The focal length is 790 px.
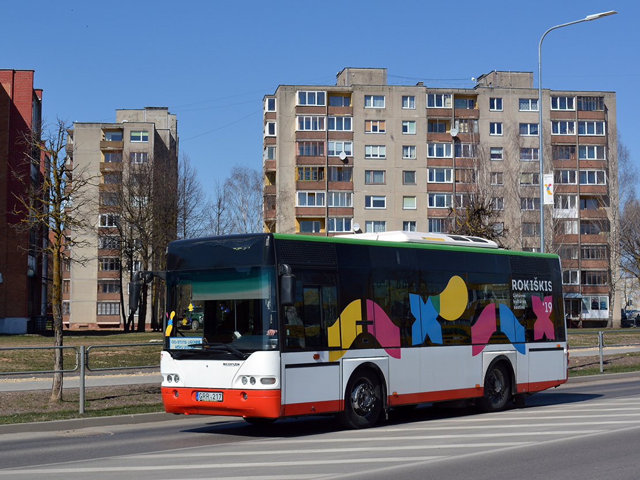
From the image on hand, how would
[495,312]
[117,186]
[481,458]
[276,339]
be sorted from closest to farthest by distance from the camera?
1. [481,458]
2. [276,339]
3. [495,312]
4. [117,186]

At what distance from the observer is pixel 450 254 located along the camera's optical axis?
15.0 meters

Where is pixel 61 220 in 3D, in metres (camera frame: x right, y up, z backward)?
(-5.69, 0.43, -17.41)

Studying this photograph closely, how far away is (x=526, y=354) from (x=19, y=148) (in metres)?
41.6

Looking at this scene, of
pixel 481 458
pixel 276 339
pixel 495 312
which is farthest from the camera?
pixel 495 312

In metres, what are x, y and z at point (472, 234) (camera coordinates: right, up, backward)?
(7.00, 0.26, -36.13)

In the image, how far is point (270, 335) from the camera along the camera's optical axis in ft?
38.2

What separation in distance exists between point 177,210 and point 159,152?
2560 cm

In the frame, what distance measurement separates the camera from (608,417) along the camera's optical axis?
13.6 metres

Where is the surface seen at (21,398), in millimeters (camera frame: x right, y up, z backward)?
(-6257, -3316, -16525)

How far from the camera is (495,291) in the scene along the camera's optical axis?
51.7 ft

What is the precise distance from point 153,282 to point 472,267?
38.2 metres

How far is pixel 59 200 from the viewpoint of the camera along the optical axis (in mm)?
17148

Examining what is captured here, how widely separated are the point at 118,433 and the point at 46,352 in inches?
153

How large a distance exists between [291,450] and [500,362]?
6598mm

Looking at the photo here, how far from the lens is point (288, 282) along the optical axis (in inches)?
444

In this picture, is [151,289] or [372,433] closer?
[372,433]

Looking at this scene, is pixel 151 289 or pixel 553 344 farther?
pixel 151 289

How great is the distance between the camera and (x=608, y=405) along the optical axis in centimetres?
1588

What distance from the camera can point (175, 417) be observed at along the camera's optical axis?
1546 cm

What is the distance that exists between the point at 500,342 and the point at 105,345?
26.0 ft

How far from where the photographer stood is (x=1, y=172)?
4880 centimetres

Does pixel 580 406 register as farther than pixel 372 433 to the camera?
Yes
